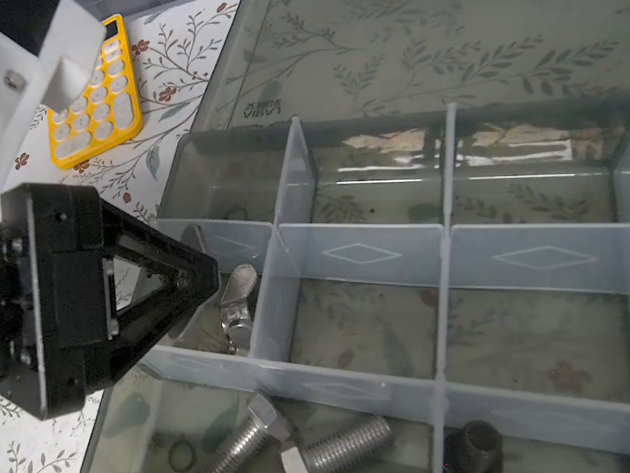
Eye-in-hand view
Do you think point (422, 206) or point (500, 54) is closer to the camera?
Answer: Point (422, 206).
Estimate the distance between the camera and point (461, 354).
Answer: 9.7 inches.
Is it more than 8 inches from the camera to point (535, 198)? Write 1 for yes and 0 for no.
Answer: 1
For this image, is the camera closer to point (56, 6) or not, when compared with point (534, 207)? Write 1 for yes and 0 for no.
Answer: 1
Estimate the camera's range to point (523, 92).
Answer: 12.4 inches.
